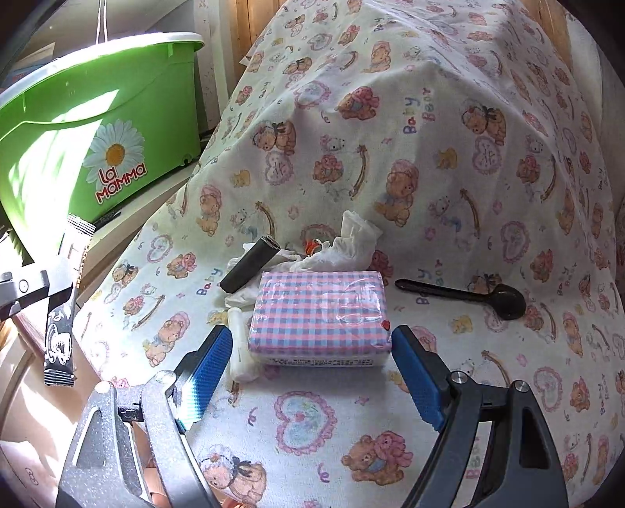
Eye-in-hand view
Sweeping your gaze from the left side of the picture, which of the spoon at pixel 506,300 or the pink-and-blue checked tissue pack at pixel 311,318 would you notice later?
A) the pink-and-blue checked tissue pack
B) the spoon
B
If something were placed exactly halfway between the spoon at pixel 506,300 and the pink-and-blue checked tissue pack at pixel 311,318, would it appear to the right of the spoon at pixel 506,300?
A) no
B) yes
A
